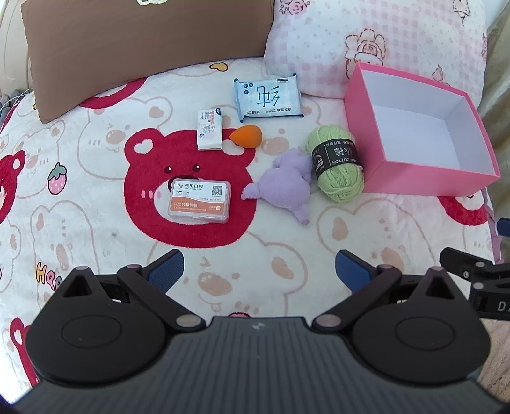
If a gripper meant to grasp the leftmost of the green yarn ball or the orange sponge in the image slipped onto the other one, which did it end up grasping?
the green yarn ball

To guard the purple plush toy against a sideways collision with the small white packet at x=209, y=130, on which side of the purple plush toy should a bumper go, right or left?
left

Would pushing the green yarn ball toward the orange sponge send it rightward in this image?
no

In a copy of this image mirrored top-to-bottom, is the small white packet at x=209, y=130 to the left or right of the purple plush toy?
left

